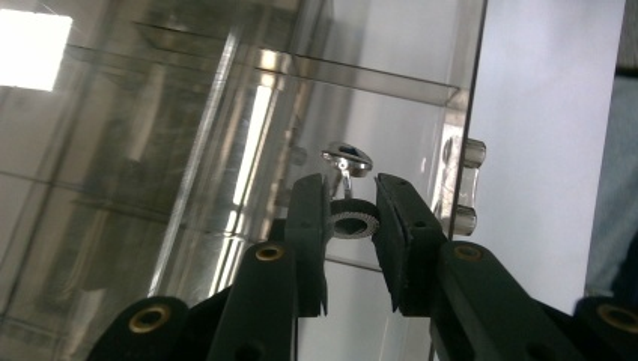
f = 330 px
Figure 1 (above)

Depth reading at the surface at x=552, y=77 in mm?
About 211 mm
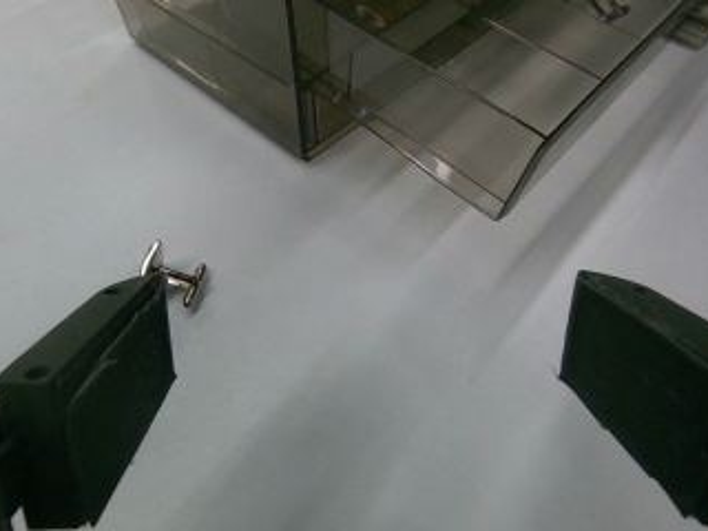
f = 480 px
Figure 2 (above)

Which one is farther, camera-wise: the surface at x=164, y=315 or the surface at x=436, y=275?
The surface at x=436, y=275
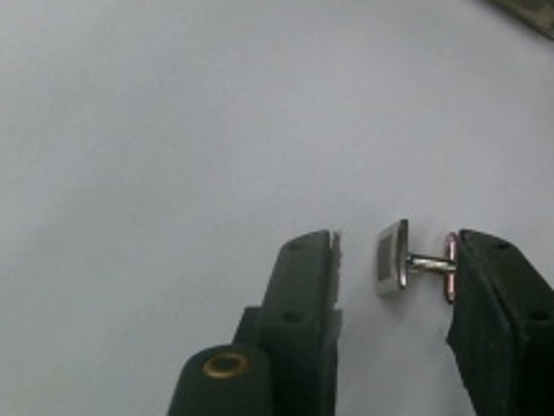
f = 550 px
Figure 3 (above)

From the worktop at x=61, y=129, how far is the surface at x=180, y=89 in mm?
About 34 mm
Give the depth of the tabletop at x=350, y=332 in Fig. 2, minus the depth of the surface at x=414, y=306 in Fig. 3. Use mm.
26 mm
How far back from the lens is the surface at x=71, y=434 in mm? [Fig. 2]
About 60 mm
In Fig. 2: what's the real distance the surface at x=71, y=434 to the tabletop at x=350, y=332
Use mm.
About 103 mm
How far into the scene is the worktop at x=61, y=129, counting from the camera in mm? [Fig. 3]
About 158 mm
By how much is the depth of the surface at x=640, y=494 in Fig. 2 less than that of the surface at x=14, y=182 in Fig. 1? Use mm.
75 mm
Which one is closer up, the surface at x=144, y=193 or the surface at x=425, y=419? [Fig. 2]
The surface at x=425, y=419
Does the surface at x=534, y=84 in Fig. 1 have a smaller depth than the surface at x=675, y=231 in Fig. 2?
No
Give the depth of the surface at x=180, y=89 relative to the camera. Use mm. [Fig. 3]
About 156 mm
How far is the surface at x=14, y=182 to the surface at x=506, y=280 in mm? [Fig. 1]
About 276 mm
